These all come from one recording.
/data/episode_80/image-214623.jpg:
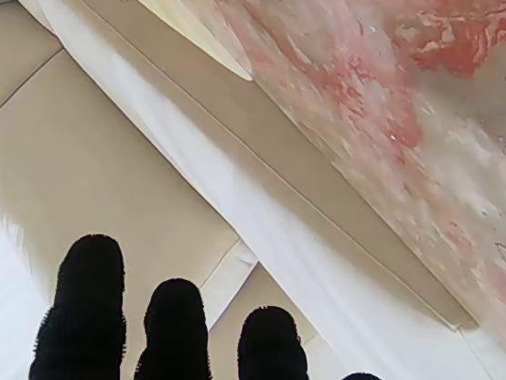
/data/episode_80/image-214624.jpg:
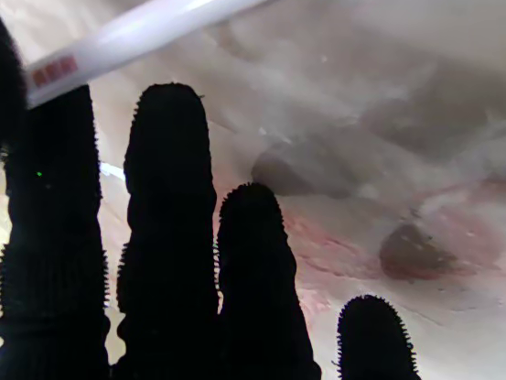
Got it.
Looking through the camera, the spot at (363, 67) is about 4.0 inches away.
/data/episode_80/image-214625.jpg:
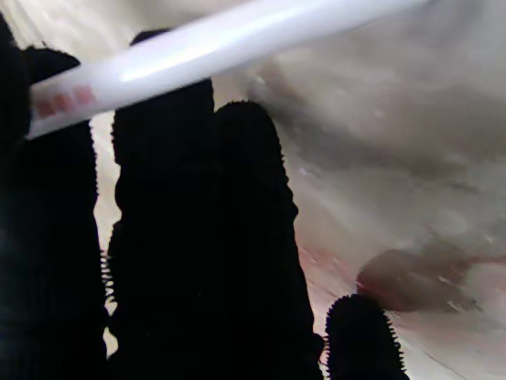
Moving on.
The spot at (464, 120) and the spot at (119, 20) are 3.5 inches apart.
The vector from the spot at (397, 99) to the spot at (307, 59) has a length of 0.7 inches.
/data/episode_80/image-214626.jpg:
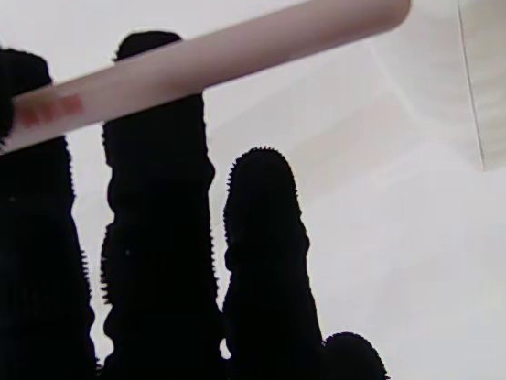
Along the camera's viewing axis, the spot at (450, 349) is 19.0 inches out.
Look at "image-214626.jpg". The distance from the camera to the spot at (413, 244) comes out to 17.9 inches.
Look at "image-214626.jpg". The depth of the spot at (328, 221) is 17.2 inches.
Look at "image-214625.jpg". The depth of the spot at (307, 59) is 4.0 inches.
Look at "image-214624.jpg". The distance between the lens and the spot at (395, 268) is 6.0 inches.
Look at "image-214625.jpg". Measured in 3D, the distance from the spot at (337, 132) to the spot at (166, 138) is 1.5 inches.
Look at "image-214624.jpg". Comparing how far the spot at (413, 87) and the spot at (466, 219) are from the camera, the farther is the spot at (466, 219).
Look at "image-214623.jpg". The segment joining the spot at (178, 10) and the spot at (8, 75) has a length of 10.1 inches.
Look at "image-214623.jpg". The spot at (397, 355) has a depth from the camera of 20.2 inches.
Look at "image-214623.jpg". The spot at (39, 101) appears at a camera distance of 25.5 inches.
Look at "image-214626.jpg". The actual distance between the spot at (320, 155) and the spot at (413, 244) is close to 4.6 inches.
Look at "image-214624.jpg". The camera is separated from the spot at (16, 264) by 4.2 inches.
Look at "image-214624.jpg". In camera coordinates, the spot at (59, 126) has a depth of 4.3 inches.
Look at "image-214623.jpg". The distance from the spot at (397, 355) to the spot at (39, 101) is 20.8 inches.
